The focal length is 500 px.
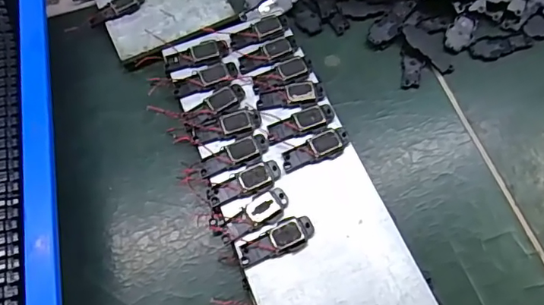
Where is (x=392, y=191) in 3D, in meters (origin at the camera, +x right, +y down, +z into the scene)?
(0.068, 0.022, 0.278)

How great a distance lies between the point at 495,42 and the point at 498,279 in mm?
152

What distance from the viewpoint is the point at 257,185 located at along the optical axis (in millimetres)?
261

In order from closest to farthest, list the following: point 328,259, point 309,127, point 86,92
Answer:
point 328,259, point 309,127, point 86,92

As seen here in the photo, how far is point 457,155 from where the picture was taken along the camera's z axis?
285 millimetres

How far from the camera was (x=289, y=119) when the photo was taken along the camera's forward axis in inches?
11.01

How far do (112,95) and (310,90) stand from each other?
126mm

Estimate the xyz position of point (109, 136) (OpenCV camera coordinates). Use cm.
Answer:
(-9.8, -0.9, 30.1)

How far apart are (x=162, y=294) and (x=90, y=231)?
0.054 m

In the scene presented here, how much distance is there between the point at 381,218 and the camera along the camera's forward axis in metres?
0.256

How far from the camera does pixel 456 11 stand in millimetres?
319

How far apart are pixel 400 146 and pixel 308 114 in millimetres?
59

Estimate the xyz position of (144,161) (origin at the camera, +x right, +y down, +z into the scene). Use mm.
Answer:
(-75, 5, 294)

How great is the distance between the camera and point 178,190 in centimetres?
28.5

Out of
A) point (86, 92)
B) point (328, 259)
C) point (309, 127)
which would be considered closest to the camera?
point (328, 259)

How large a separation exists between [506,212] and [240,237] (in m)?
0.145

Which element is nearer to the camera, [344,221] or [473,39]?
[344,221]

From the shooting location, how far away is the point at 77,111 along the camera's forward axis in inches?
12.11

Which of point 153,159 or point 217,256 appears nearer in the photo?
point 217,256

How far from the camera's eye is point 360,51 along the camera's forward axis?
0.320m

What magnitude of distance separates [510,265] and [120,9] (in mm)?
282

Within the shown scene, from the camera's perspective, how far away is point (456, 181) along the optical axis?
0.278m

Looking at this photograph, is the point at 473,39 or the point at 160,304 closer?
the point at 160,304
